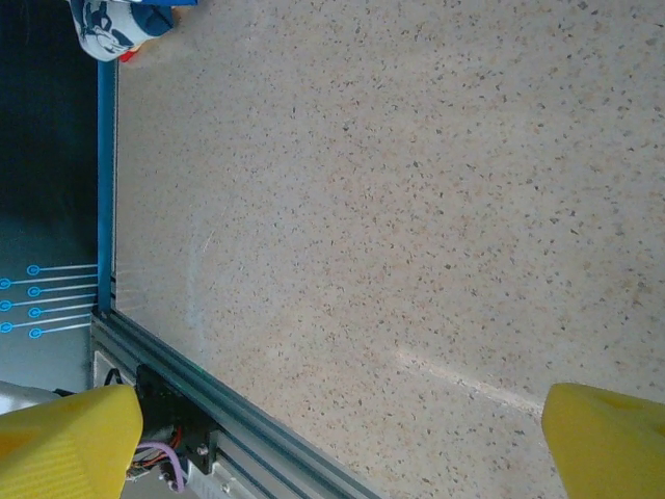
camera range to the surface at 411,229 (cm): 28.8
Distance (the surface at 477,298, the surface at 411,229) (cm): 6.5
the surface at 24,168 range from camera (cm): 63.0
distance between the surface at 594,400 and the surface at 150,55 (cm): 61.3
